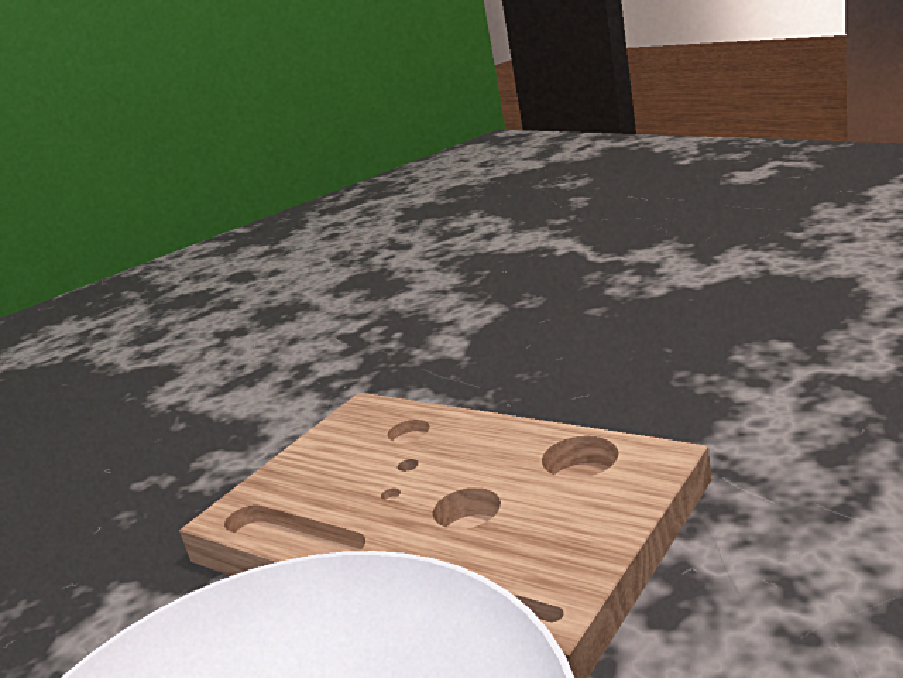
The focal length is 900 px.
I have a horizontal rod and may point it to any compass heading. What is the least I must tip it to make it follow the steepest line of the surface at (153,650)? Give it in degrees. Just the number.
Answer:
54
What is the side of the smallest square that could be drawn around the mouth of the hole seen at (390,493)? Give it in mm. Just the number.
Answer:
7
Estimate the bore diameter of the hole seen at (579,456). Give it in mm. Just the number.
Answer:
27
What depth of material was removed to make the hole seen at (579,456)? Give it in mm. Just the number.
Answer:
12
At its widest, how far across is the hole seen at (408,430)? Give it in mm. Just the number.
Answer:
17
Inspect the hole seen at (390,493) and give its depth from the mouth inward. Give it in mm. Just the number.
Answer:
3
